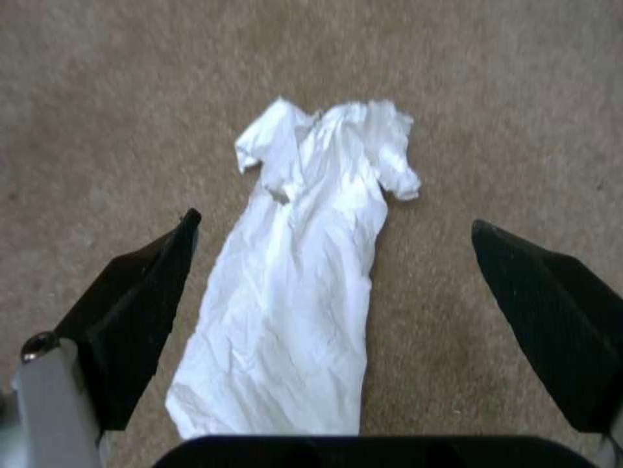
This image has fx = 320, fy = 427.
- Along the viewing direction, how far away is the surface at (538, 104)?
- 282 millimeters
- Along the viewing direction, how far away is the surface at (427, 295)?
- 220 millimeters
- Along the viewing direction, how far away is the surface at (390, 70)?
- 285 millimeters
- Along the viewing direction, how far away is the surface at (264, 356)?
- 182 millimeters
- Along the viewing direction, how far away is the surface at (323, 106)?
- 267 millimeters
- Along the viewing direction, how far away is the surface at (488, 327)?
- 215 millimeters
